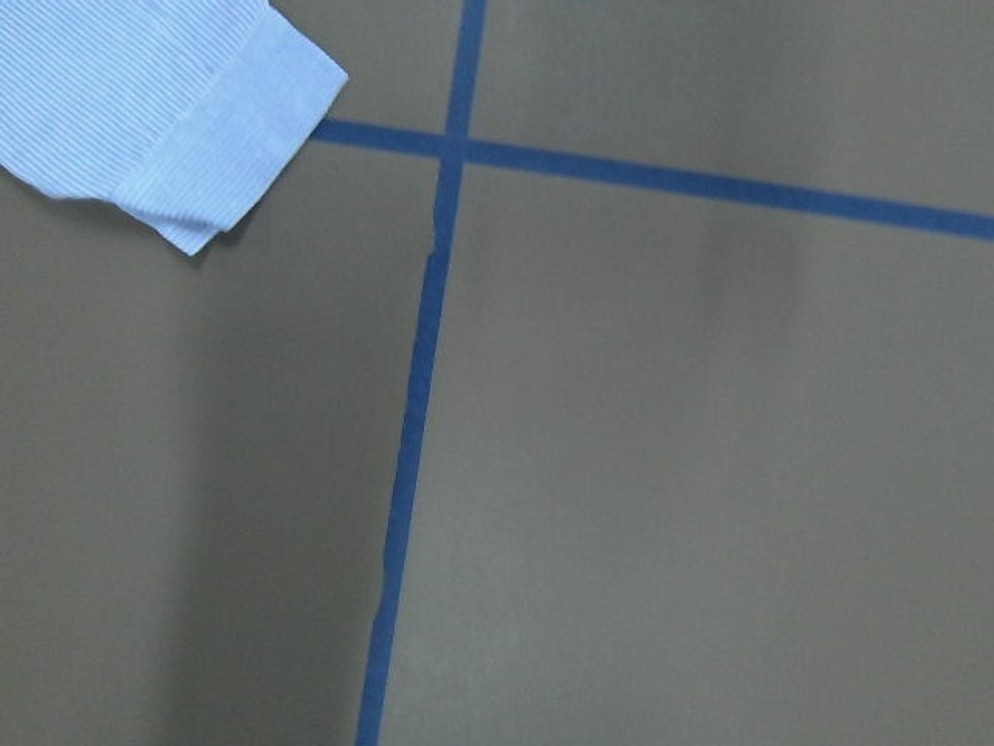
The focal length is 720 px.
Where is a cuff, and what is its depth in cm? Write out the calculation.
Pixel: (225, 151)
Edges: (158, 229), (313, 44)
Apparent size = √((313 − 158)² + (229 − 44)²) = 241 px
True size ≈ 10.2 cm
Depth = focal length × true size / apparent size = 720 × 10.2 / 241 = 30.5 cm
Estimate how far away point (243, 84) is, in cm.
30.3
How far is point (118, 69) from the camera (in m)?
0.303
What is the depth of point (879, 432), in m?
0.310
